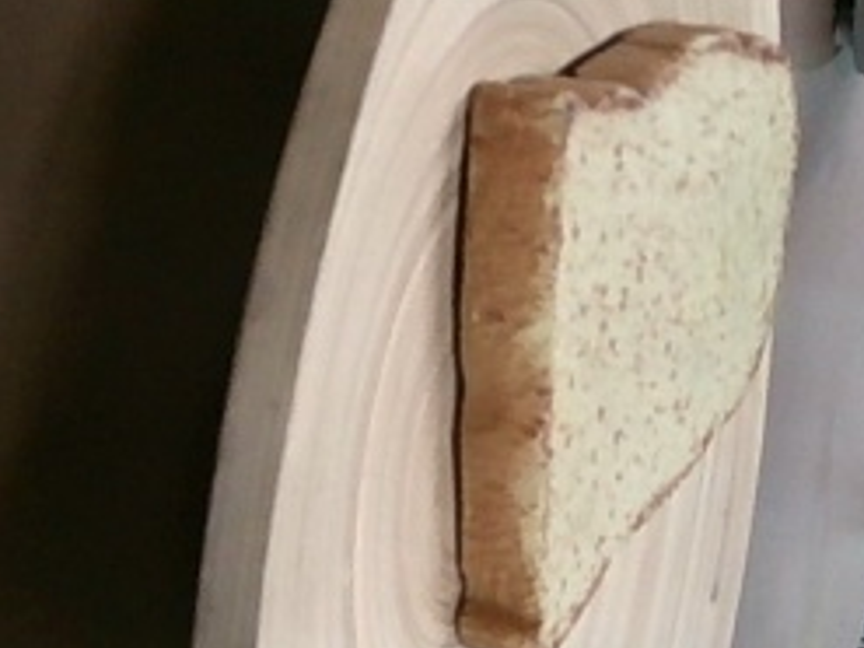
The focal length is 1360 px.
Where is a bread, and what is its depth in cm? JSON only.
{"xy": [627, 180], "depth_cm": 25.0}
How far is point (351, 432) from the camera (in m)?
0.192
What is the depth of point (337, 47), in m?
0.144
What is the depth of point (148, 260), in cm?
19.1
